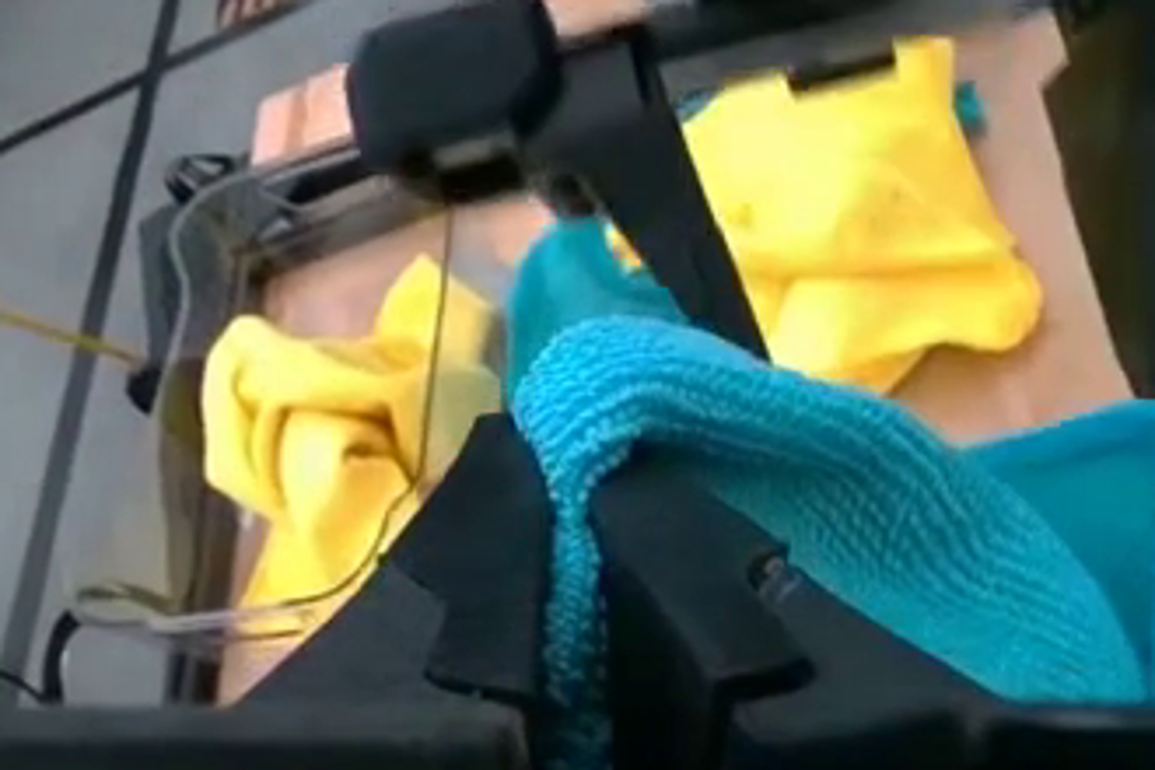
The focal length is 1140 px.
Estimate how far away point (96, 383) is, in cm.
234.2
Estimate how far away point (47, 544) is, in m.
2.124
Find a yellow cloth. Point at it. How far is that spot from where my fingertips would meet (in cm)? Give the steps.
Where the fingertips would meet: at (557, 482), depth ≈ 11.0 cm
Yellow cloth: at (316, 400), depth ≈ 48.9 cm
Forward = object depth − fingertip depth = 48.9 − 11.0 = 37.9 cm
Right of the fingertips ≈ -6.8 cm
Down from the fingertips ≈ 3.1 cm
Total distance = √(forward² + right² + down²) = √(37.9² + (-6.8)² + 3.1²) = 38.6 cm
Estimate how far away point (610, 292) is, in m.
0.558
